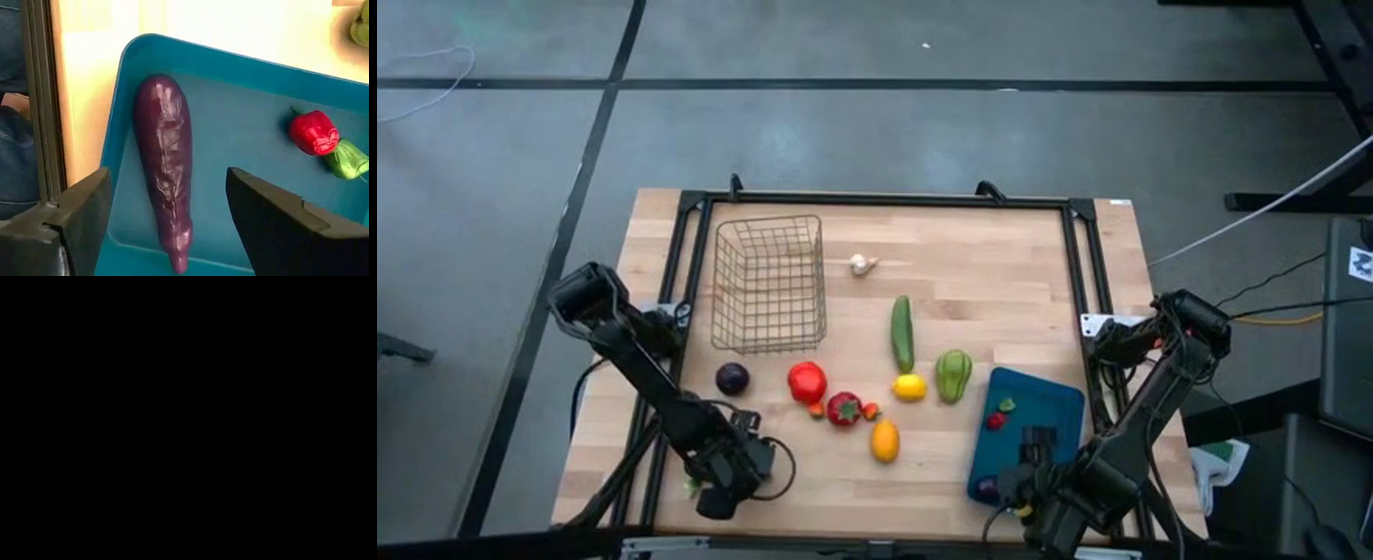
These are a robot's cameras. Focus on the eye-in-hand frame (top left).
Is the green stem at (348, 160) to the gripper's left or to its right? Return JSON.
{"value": "right"}
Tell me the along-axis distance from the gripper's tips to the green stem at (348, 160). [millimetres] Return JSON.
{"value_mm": 91}
